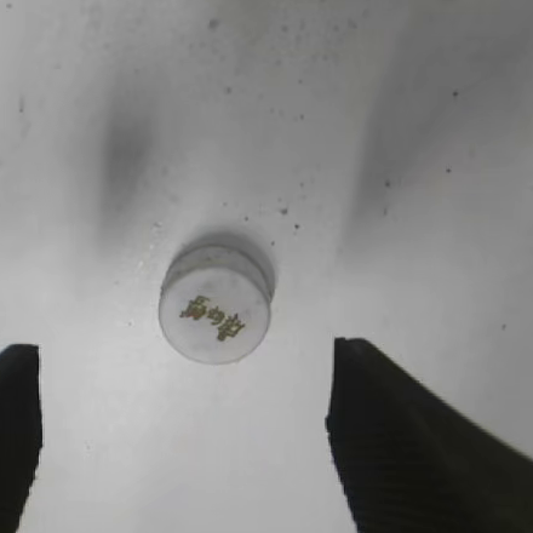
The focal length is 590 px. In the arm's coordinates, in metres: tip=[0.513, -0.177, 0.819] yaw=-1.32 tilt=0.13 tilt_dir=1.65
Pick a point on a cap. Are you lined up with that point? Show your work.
Cap: pixel (216, 310)
Where the gripper would land: (200, 315)
Error right in the image ≈ 0.004 m
Error up in the image ≈ 0.002 m
Image right, in the arm's axes = (cos(yaw), sin(yaw)) = (cos(-1.32), sin(-1.32)) = (0.248, -0.969)
Image up, in the arm's axes = (-sin(yaw), cos(yaw)) = (0.969, 0.248)
Move = error right * image right + error up * image up = 0.004 * (0.248, -0.969) + 0.002 * (0.969, 0.248) = (0.003, -0.003) m
Goal = tip + move = (0.513, -0.177) + (0.003, -0.003) = (0.516, -0.180) m
Distance to move = sqrt(0.003^2 + (-0.003)^2) = 0.004 m
Lined up (within 0.02 m)? 0.004 < 0.02, so yes
